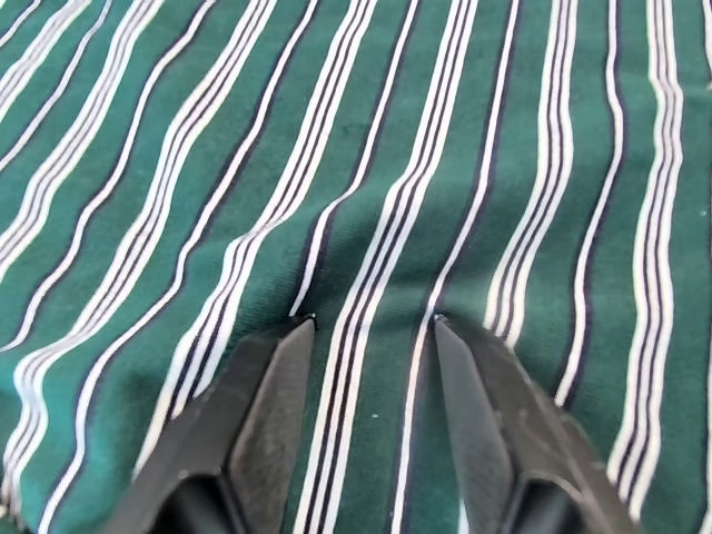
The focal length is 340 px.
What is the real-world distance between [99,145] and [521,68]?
0.504 ft

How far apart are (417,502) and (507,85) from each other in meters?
0.132

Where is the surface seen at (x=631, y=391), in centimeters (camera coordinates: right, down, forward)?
(6.9, 2.6, 8.7)

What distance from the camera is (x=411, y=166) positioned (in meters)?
0.108

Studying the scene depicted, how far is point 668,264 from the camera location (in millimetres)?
95

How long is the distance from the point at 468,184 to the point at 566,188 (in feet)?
0.093

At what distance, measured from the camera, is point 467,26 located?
0.121 metres

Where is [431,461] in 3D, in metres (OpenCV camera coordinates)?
(0.018, 0.045, 0.089)

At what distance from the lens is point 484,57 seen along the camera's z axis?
117 millimetres

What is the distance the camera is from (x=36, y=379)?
9.0cm

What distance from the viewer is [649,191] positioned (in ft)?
0.332

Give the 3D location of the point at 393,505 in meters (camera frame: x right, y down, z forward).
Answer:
(0.008, 0.056, 0.087)

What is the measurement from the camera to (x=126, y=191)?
0.391 feet

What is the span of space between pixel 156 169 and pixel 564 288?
14.0 centimetres

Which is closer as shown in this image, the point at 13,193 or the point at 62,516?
the point at 62,516

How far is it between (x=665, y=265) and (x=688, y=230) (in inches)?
0.68

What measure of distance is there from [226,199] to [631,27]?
0.162 meters

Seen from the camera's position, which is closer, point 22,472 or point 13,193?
point 22,472

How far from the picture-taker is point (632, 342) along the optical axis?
9.0cm

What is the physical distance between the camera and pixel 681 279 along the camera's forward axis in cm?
9.4
